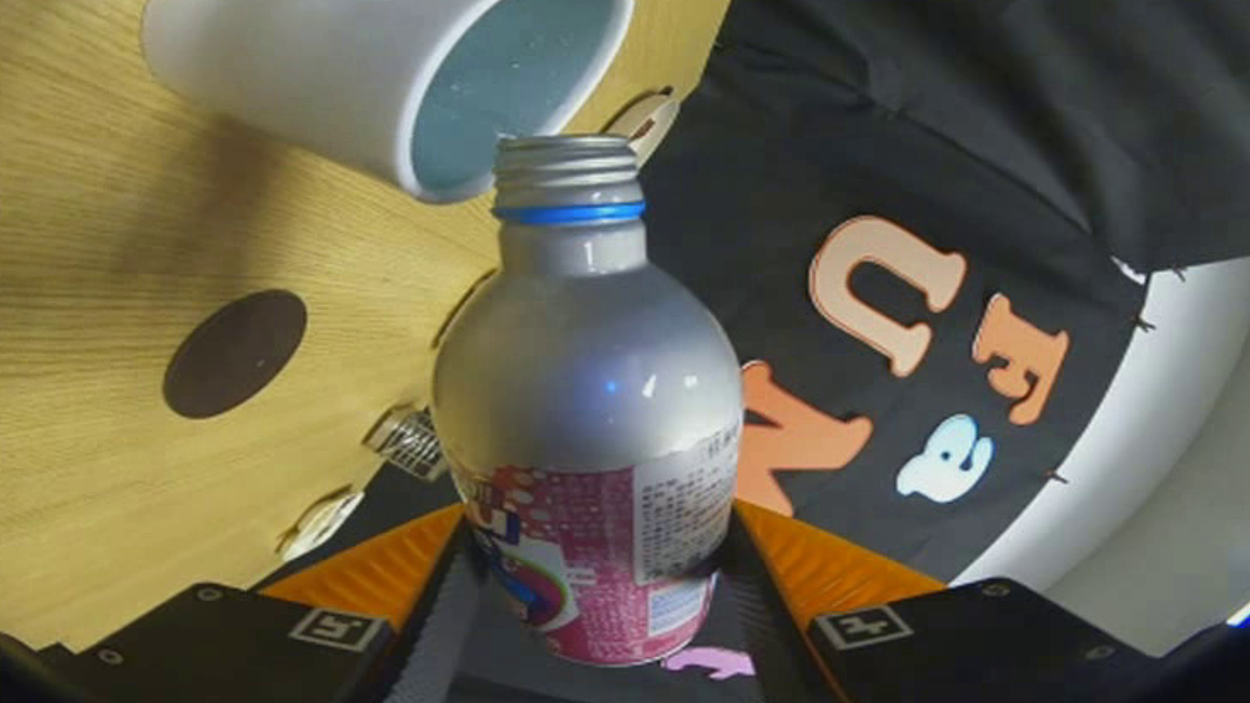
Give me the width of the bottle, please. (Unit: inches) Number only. 2.5
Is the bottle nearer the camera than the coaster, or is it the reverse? bottle
